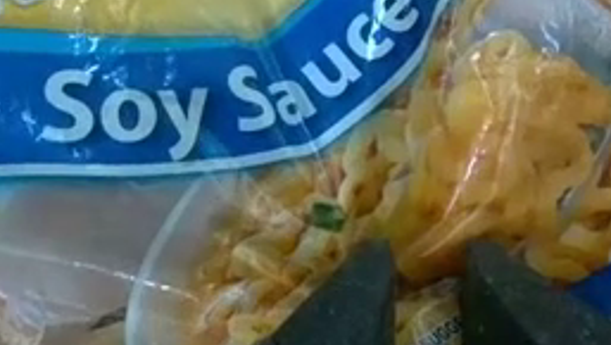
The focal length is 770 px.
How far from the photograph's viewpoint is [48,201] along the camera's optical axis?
0.095m

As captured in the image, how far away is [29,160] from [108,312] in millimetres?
20

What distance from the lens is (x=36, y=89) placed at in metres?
0.095

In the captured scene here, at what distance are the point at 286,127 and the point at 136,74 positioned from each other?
0.066 ft

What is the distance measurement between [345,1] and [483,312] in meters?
0.046

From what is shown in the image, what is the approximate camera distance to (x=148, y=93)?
9.7 centimetres

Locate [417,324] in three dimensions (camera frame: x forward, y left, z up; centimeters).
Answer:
(10.2, -1.5, -2.0)

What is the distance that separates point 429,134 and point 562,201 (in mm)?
21

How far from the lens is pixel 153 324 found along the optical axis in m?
0.095

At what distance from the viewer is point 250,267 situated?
99mm

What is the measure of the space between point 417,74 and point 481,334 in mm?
37

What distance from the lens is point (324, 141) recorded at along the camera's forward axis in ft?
0.337

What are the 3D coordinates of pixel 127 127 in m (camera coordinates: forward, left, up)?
(0.096, 0.022, 0.006)

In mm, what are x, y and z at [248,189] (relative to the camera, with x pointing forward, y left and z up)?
(100, 7, -2)

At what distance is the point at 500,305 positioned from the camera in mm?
84

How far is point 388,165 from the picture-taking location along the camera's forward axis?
0.341ft

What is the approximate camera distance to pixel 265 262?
0.325ft
